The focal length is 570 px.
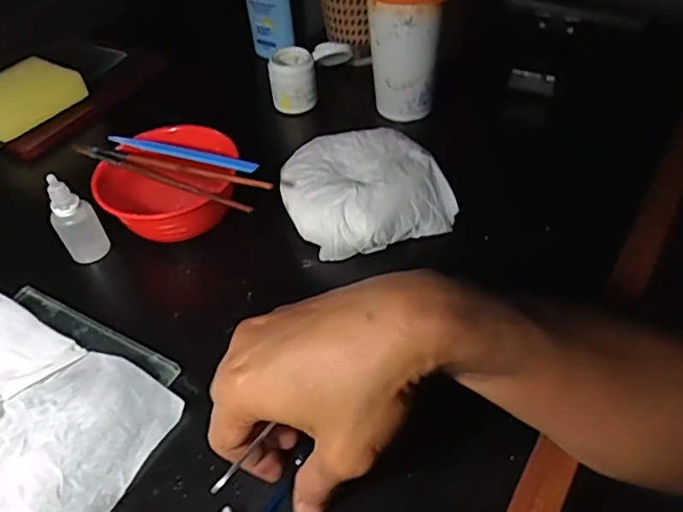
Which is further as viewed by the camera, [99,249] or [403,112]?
[403,112]

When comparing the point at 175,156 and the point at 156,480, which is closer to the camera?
the point at 156,480

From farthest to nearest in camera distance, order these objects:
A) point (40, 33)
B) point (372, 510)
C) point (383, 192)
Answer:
point (40, 33)
point (383, 192)
point (372, 510)

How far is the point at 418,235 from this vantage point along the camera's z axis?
17.19 inches

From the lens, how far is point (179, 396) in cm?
35.4

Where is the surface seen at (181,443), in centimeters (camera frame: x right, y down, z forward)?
(-9.4, 11.1, 33.6)

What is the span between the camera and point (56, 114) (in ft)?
1.848

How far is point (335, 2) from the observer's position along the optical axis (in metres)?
0.584

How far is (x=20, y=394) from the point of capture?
0.347 m

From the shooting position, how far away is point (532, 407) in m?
0.280

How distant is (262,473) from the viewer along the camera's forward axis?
0.314 m

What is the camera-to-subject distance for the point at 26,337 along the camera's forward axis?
1.245 ft

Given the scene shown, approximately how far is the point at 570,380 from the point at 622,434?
0.144 ft

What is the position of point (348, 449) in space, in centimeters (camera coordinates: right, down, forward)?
(0.3, 8.6, 25.4)

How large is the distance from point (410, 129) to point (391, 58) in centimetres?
31.9

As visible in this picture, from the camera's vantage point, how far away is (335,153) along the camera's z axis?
1.526 feet

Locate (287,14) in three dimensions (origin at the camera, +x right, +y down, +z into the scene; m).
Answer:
(-0.057, -0.255, 0.602)

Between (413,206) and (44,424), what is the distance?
0.921 ft

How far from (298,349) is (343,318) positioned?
0.99 inches

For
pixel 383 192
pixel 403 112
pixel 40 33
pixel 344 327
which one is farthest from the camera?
pixel 40 33

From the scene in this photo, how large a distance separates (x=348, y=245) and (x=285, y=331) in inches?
6.36

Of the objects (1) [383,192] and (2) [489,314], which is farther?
(1) [383,192]

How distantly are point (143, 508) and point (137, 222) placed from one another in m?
0.207
